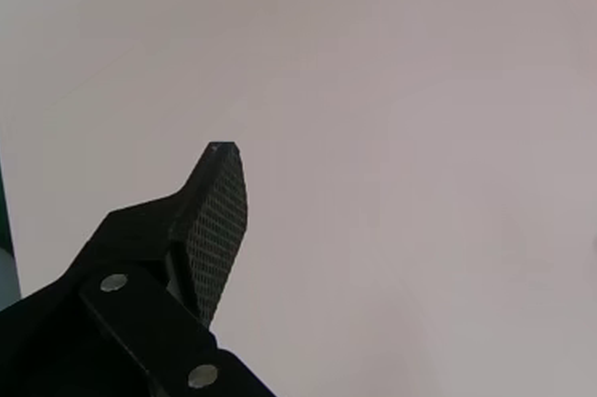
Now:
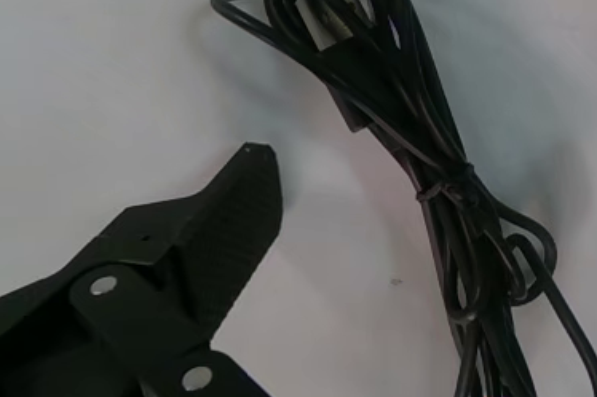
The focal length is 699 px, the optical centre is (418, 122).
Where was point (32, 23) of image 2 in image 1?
[531, 257]
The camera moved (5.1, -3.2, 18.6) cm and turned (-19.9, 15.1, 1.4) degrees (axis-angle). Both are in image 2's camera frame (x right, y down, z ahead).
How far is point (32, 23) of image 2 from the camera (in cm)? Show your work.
Match in image 1: (531, 257)
Lens distortion: small
Corrected for the turn = (531, 257) rotated by (19.9, -15.1, -1.4) degrees = (344, 10)
Shift in x = 344 - 32 = 312 px
Pixels from centre = 344 - 418 = -74 px
Depth = (focal length × move right - pixels from centre × move ahead) / shift = (699 × 5.1 - (-74) × 18.6) / 312 = (3564.9 - (-1376.4)) / 312 = 4941.3 / 312 = 15.8 cm
